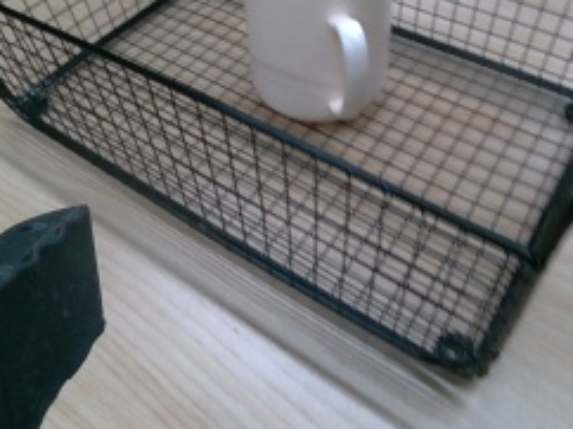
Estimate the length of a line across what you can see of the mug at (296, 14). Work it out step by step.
Real span ≈ 7.7 cm
Edge pixels: (245, 11), (392, 20)
Span in the image = sqrt((392 - 245)^2 + (20 - 11)^2) = 147 px
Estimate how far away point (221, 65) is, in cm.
35.7
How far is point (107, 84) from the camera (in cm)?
35.6
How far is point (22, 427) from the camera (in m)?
0.07
